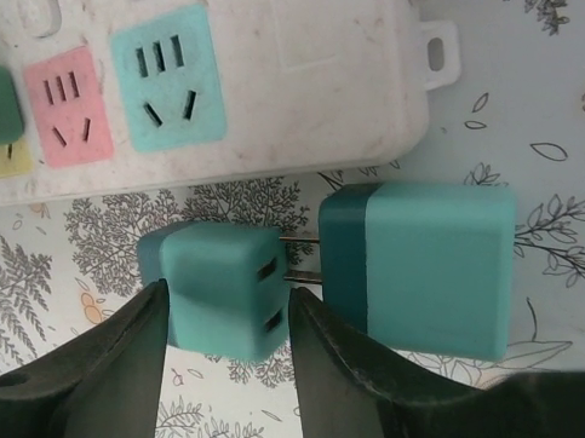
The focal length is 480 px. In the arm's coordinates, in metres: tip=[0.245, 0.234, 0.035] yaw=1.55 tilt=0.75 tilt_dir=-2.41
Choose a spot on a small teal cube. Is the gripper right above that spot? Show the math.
Small teal cube: pixel (207, 274)
Where the gripper would land: (228, 296)
Offset right in the image: about -0.004 m
Offset up in the image: about 0.009 m
Image right, in the arm's axes = (cos(yaw), sin(yaw)) = (cos(1.55), sin(1.55)) = (0.021, 1.000)
Image up, in the arm's axes = (-sin(yaw), cos(yaw)) = (-1.000, 0.021)
Move = offset right * image right + offset up * image up = -0.004 * (0.021, 1.000) + 0.009 * (-1.000, 0.021) = (-0.009, -0.004) m
Goal = tip + move = (0.245, 0.234) + (-0.009, -0.004) = (0.236, 0.230) m
Distance to move = sqrt((-0.009)^2 + (-0.004)^2) = 0.010 m
Lined up (within 0.02 m)? 0.010 < 0.02, so yes
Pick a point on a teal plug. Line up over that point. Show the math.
Teal plug: pixel (419, 268)
Where the gripper would land: (228, 296)
Offset right in the image: about 0.055 m
Offset up in the image: about 0.023 m
Image right, in the arm's axes = (cos(yaw), sin(yaw)) = (cos(1.55), sin(1.55)) = (0.021, 1.000)
Image up, in the arm's axes = (-sin(yaw), cos(yaw)) = (-1.000, 0.021)
Move = offset right * image right + offset up * image up = 0.055 * (0.021, 1.000) + 0.023 * (-1.000, 0.021) = (-0.022, 0.055) m
Goal = tip + move = (0.245, 0.234) + (-0.022, 0.055) = (0.223, 0.289) m
Distance to move = sqrt((-0.022)^2 + 0.055^2) = 0.059 m
Lined up before the move (within 0.02 m)? 0.059 >= 0.02, so no
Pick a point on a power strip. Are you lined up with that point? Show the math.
Power strip: pixel (268, 128)
Where the gripper would land: (228, 296)
Offset right in the image: about 0.017 m
Offset up in the image: about 0.053 m
Image right, in the arm's axes = (cos(yaw), sin(yaw)) = (cos(1.55), sin(1.55)) = (0.021, 1.000)
Image up, in the arm's axes = (-sin(yaw), cos(yaw)) = (-1.000, 0.021)
Move = offset right * image right + offset up * image up = 0.017 * (0.021, 1.000) + 0.053 * (-1.000, 0.021) = (-0.053, 0.018) m
Goal = tip + move = (0.245, 0.234) + (-0.053, 0.018) = (0.192, 0.252) m
Distance to move = sqrt((-0.053)^2 + 0.018^2) = 0.056 m
Lined up (within 0.02 m)? 0.056 >= 0.02, so no
